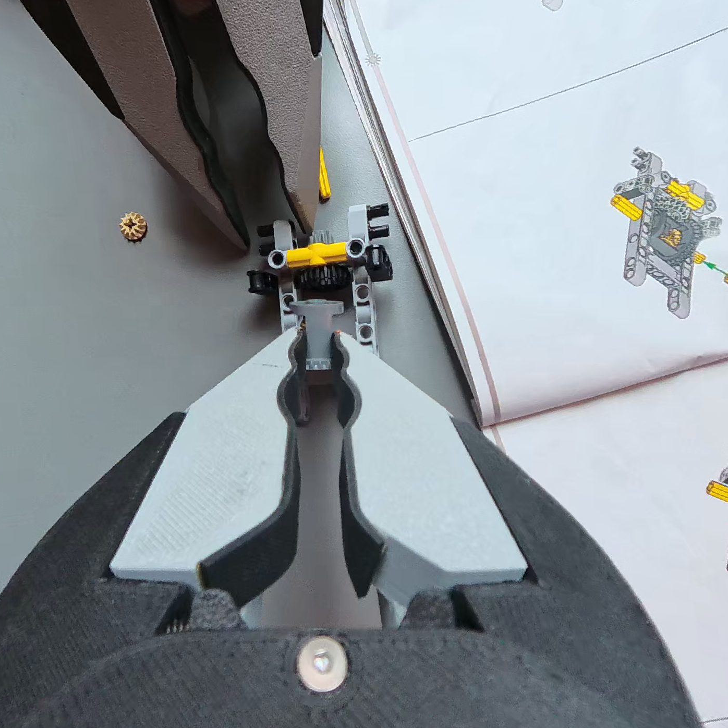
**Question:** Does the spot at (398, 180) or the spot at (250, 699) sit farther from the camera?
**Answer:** The spot at (398, 180) is farther.

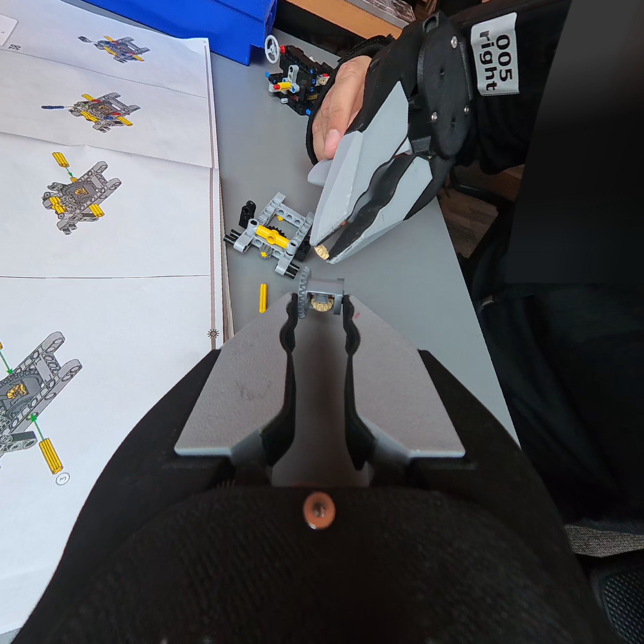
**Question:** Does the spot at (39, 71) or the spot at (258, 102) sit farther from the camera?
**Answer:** The spot at (258, 102) is farther.

